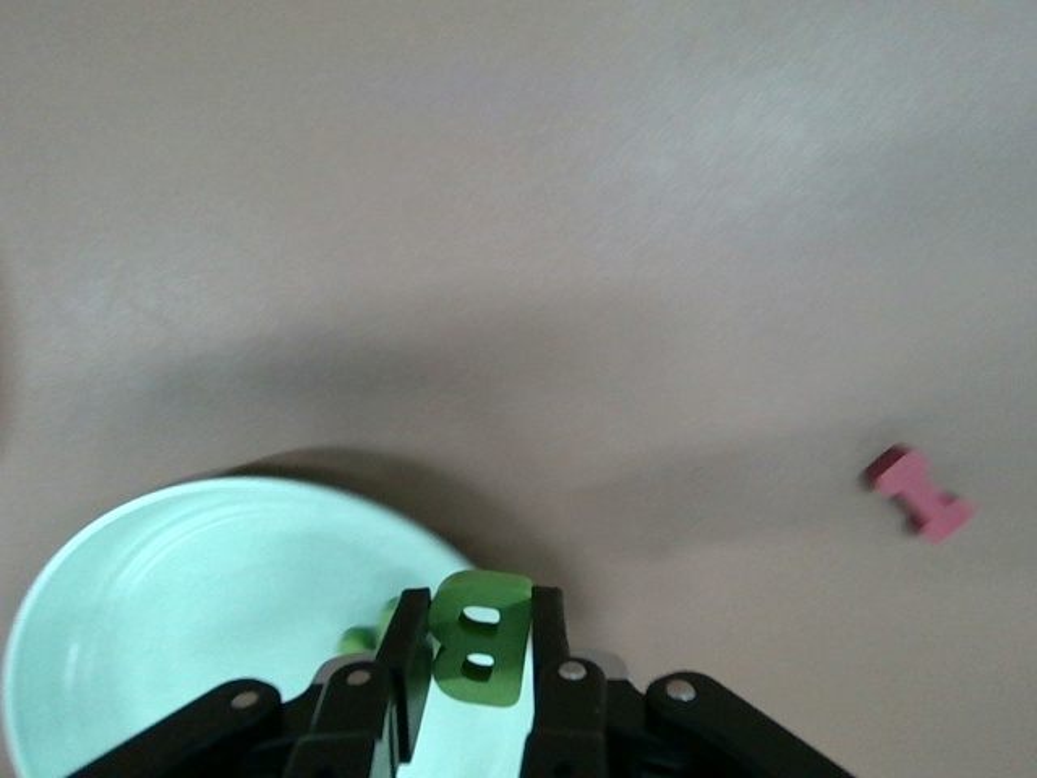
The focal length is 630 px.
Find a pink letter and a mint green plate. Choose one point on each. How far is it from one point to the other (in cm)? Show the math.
Pink letter: pixel (917, 491), depth ≈ 20.3 cm
Mint green plate: pixel (162, 615), depth ≈ 23.6 cm
Offset in the image plane ≈ 27.0 cm
Depth offset = 23.6 − 20.3 = 3.3 cm
Distance = √(offset in the image plane² + depth offset²) = √(27.0² + 3.3²) = 27.2 cm
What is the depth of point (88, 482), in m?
0.235
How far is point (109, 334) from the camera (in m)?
0.222
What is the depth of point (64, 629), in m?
0.226
